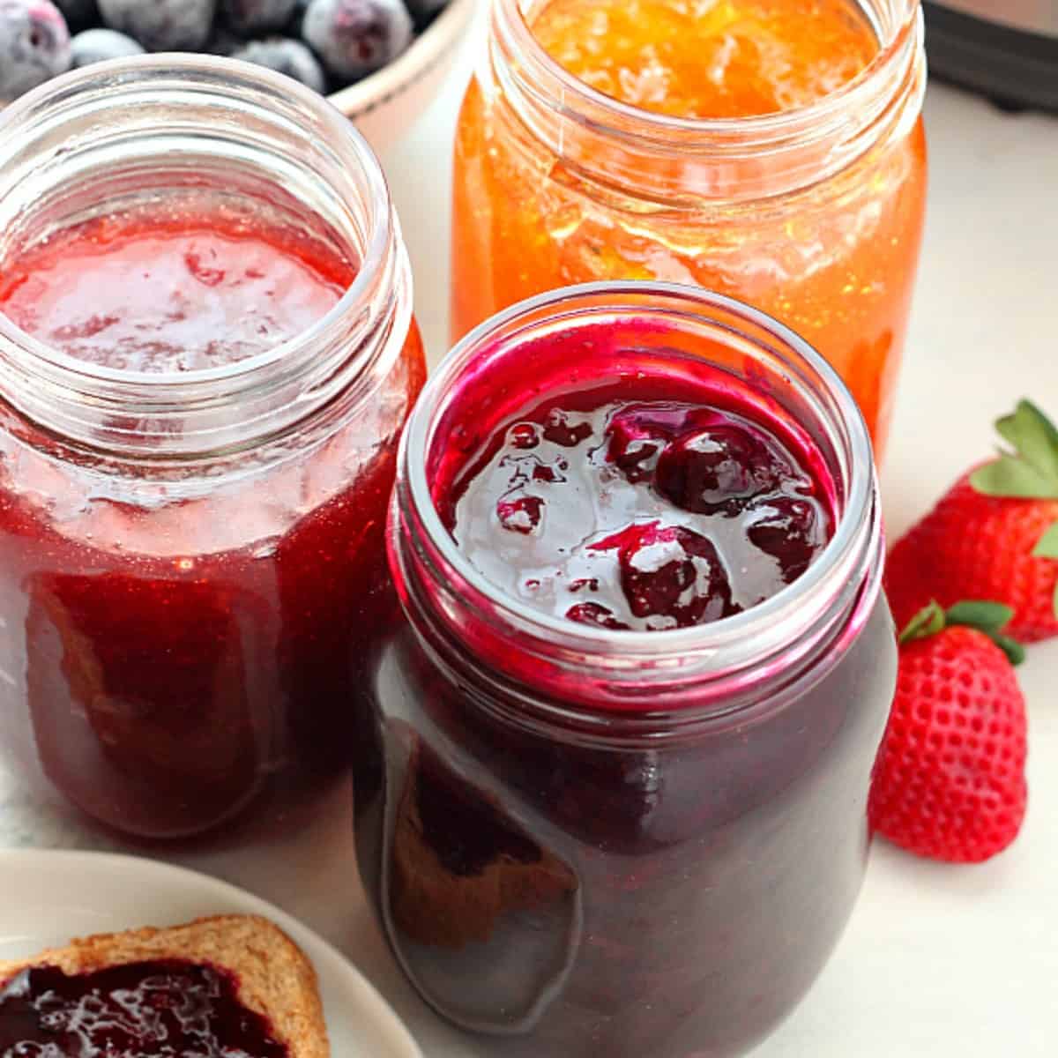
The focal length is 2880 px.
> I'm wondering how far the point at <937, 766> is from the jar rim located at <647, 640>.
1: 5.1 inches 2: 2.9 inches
1
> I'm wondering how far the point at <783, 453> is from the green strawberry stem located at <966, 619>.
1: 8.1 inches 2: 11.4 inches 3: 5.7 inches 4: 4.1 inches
4
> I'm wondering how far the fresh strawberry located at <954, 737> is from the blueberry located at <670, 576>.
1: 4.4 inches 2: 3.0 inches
1
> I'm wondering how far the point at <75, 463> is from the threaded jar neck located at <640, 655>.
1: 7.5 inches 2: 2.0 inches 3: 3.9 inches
3
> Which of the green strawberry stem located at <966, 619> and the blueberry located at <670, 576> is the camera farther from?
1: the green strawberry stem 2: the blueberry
1
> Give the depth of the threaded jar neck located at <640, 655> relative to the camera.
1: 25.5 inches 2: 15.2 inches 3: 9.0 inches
2
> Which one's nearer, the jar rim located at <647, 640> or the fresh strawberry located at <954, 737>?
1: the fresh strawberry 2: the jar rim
2
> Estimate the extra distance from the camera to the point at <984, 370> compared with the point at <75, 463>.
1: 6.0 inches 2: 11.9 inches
1
